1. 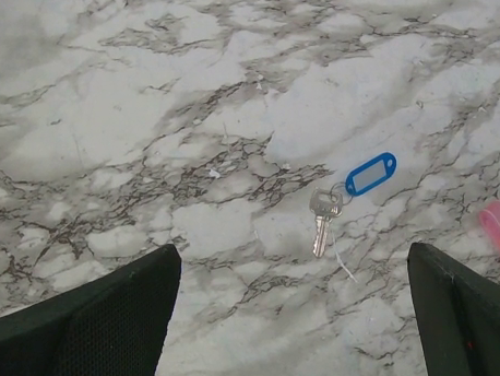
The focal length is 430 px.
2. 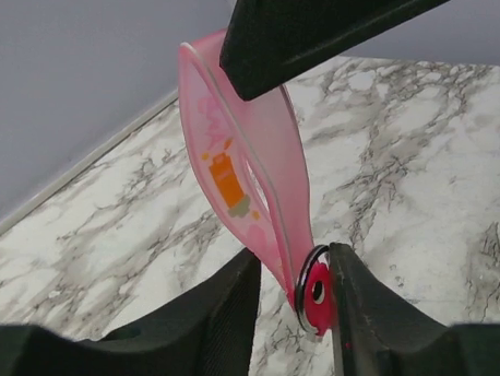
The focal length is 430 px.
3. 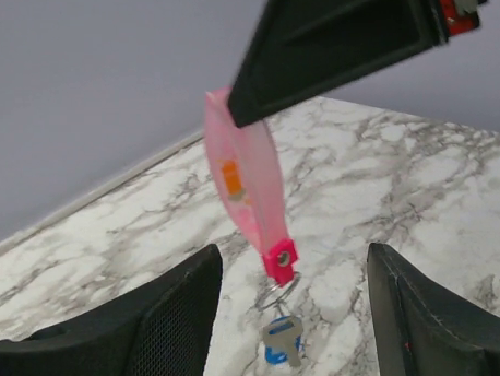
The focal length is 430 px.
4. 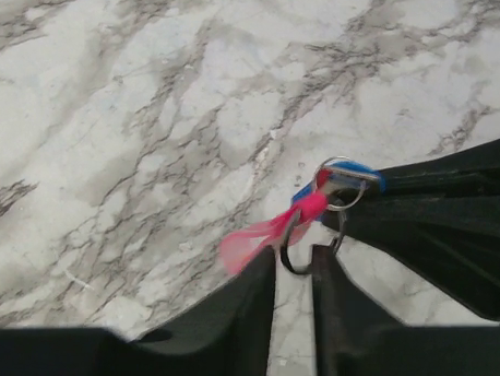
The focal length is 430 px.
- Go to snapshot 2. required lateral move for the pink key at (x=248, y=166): left
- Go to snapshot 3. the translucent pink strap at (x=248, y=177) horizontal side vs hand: left
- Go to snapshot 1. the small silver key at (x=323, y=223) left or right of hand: right
